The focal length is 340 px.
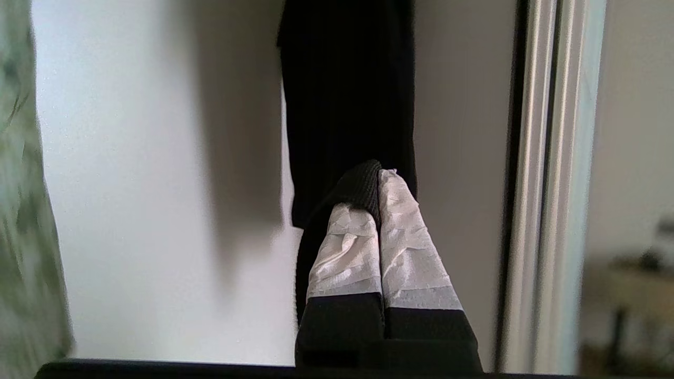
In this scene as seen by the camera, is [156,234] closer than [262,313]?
Yes

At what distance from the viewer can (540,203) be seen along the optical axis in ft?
1.762

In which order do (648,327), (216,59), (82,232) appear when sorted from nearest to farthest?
(82,232) < (216,59) < (648,327)

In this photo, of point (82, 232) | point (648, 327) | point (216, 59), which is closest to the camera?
point (82, 232)

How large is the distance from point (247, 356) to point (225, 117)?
515mm

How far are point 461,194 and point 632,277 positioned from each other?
1.572m

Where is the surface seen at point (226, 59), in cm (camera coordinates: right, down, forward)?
(-21.2, -25.7, 64.7)

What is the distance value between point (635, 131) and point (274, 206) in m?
2.061

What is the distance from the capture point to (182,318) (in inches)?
24.26

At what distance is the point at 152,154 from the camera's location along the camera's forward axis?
0.552 m

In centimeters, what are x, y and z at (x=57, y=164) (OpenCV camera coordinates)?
(-37.7, -4.1, 45.5)

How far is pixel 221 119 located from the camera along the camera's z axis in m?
0.651

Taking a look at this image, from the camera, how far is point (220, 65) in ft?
2.101

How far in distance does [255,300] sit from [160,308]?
0.726 feet

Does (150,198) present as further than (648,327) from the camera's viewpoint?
No

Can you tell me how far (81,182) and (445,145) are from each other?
1.929ft

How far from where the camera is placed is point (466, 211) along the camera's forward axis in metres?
0.627

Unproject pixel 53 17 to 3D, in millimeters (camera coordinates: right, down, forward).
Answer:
(-374, -233, 446)

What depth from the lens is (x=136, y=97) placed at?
1.737 feet

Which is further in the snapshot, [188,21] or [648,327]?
[648,327]

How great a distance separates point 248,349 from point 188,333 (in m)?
0.172

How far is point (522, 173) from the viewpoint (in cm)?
53.0

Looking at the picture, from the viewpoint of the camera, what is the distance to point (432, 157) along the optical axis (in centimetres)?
65.2
